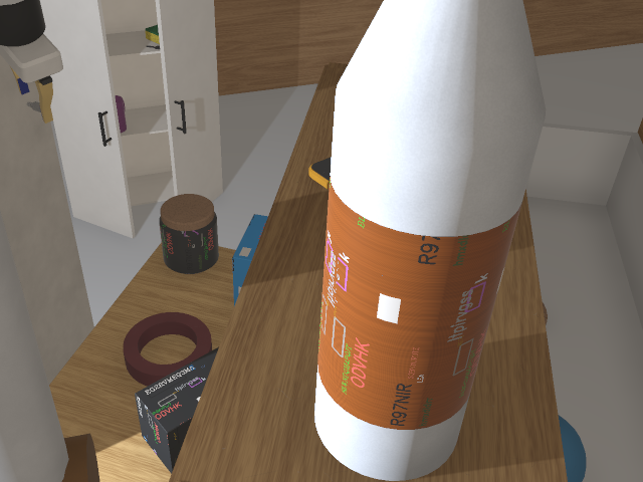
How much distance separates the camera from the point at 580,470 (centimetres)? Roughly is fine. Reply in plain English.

The picture puts the point at 580,470 at a depth of 44cm.

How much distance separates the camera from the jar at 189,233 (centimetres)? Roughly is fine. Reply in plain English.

The picture puts the jar at 189,233 at a depth of 98cm.

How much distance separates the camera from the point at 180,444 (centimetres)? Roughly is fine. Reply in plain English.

The picture puts the point at 180,444 at a depth of 74cm.

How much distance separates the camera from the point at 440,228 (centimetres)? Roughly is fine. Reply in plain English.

The picture puts the point at 440,228 at a depth of 25cm.

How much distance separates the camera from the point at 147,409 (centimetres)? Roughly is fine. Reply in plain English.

The picture puts the point at 147,409 at a depth of 73cm.

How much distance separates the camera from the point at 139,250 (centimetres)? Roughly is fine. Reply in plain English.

The picture puts the point at 139,250 at a depth of 233cm.

